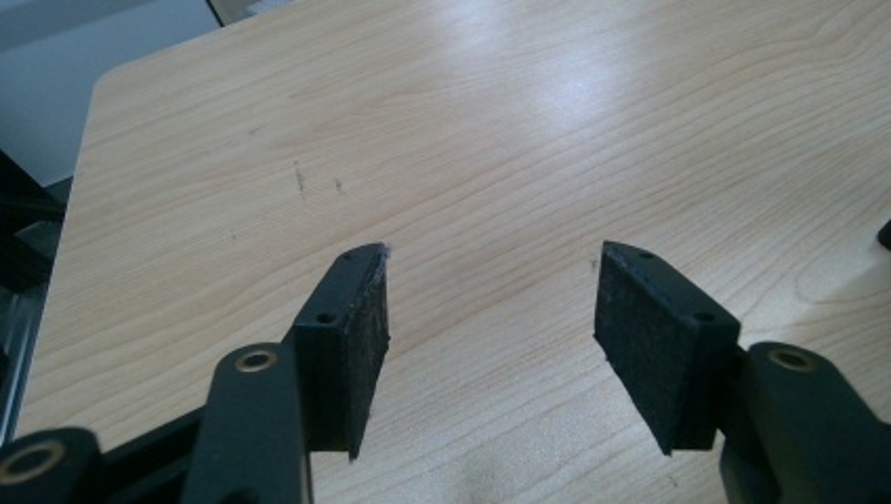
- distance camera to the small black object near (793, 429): 2.6 inches
